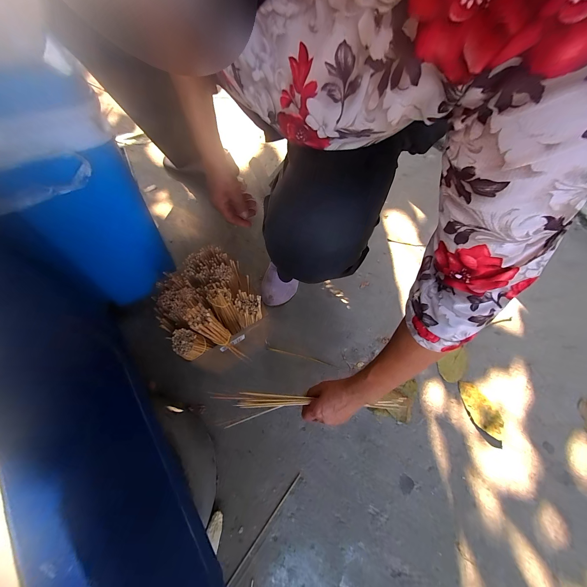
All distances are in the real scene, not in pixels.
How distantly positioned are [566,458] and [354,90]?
0.899m

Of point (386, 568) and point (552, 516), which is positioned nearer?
point (386, 568)

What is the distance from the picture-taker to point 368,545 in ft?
1.538

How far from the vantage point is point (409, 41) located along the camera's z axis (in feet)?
0.434

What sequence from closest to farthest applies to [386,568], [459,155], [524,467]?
[459,155] < [386,568] < [524,467]

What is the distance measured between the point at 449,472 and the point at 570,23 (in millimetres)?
699

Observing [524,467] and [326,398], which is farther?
[524,467]

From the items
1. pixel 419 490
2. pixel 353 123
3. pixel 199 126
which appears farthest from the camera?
pixel 419 490

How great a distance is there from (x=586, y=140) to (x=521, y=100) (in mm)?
40

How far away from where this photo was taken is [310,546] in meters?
0.461

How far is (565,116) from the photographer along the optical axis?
119 mm

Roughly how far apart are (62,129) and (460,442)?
2.804ft

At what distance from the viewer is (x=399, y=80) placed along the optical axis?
147mm

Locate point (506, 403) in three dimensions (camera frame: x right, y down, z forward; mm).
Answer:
(523, 270, 606)

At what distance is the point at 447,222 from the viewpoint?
0.711 ft

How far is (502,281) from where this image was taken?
221 mm

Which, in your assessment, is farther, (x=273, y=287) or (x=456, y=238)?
(x=273, y=287)

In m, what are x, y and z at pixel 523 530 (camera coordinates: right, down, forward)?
(0.471, 0.486, 0.506)

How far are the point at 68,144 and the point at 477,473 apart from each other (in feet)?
2.897

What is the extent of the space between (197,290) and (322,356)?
38.5cm

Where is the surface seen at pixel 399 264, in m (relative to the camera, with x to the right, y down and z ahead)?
(0.356, -0.098, 0.827)

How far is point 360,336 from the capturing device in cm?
64.7

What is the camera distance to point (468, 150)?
161 millimetres
